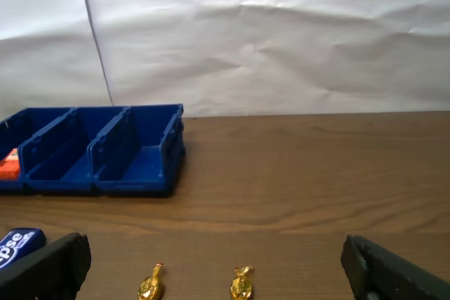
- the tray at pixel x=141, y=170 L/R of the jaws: left
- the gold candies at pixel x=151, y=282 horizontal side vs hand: left
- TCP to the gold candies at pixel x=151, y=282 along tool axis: 9 cm
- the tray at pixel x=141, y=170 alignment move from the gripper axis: left by 13 cm, then down by 16 cm
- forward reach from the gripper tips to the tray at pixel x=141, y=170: 30 cm
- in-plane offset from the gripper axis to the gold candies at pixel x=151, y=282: left by 7 cm, then down by 16 cm
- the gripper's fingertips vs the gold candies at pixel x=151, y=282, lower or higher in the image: higher
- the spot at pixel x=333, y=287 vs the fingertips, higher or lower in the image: lower
